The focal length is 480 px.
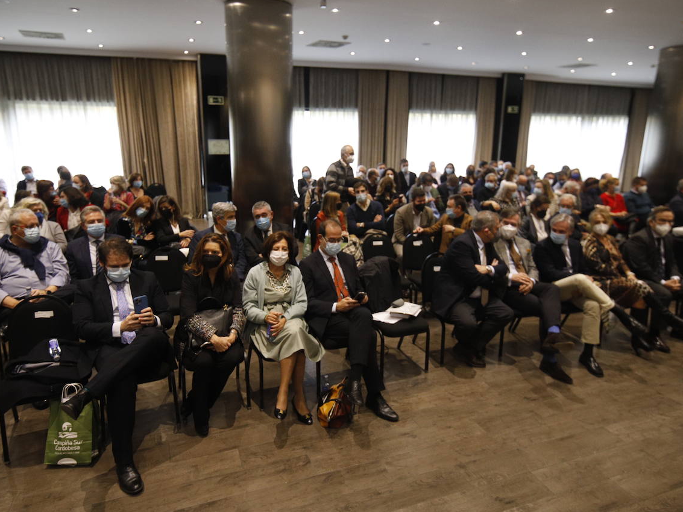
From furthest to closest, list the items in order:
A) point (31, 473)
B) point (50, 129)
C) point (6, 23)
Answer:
point (50, 129) > point (6, 23) > point (31, 473)

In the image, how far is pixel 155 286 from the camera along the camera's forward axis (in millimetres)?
3405

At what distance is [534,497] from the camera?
279 cm

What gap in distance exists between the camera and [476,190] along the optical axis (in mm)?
8977

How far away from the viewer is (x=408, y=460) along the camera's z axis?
3.10 meters

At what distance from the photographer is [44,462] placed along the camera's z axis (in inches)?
117

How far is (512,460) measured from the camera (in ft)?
10.2

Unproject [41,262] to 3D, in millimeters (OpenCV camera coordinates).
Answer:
(-2461, 51, 3928)

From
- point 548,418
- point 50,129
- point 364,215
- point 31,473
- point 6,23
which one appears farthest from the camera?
point 50,129

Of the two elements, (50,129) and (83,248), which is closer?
(83,248)

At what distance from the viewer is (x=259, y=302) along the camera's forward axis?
3586 millimetres

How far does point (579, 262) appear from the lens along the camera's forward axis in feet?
15.8

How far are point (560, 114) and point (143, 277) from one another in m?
15.9

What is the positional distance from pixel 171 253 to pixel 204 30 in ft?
19.7

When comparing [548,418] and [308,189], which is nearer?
[548,418]

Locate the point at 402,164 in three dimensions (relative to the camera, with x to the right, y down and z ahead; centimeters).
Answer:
(146, -219, 1151)

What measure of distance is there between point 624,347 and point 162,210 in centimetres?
508

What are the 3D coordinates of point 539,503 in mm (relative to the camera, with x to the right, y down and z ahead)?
(1124, 1409, 2741)

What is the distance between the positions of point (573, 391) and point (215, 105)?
9.87 metres

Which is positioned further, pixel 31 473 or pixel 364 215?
pixel 364 215

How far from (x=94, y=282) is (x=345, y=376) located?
215 centimetres

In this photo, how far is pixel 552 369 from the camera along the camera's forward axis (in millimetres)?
4259

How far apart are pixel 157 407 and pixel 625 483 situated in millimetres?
3235
